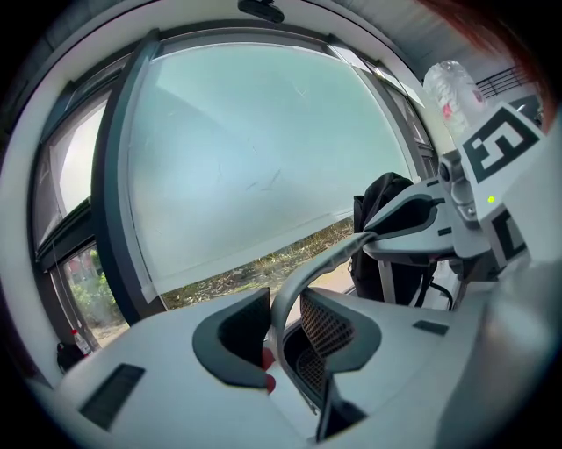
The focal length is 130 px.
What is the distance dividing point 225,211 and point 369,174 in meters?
0.695

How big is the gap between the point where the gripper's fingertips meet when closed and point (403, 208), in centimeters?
15.7

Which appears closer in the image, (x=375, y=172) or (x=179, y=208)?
(x=179, y=208)

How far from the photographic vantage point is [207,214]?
380 millimetres

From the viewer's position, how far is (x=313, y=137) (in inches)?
19.82

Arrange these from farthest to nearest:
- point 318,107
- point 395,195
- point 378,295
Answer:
1. point 318,107
2. point 378,295
3. point 395,195

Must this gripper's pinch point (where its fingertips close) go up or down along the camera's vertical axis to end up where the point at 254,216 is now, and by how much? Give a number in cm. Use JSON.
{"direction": "up", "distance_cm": 7.4}

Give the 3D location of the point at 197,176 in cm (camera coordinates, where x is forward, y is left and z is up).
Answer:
(37.3, 27.6, 14.9)

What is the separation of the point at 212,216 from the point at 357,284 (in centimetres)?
51.2

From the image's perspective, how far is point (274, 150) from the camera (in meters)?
0.449

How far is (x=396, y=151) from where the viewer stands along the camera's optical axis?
72.6cm

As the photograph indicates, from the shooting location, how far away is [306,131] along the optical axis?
0.496 meters

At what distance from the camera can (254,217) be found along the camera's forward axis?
419 millimetres

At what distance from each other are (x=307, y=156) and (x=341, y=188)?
0.630 feet

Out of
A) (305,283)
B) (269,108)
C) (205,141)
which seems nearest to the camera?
(305,283)

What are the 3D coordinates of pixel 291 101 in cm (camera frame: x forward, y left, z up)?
(48.4, -4.3, 56.1)

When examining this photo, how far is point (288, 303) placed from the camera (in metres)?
0.096

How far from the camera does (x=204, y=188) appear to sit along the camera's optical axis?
37.8cm

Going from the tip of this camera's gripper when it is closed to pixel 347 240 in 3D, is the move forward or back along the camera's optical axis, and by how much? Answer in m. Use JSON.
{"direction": "forward", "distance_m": 0.028}

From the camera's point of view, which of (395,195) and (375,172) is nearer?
(395,195)

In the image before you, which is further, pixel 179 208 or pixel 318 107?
pixel 318 107

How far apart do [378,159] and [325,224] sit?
56.2 centimetres

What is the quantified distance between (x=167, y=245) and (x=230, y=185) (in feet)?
0.924

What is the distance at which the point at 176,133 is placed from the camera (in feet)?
1.146

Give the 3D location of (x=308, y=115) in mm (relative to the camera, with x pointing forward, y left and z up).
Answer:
(504, -119, 493)

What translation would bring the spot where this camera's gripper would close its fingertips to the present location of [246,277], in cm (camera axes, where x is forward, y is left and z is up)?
(33.7, 13.8, -14.4)

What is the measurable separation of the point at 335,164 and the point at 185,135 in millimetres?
599
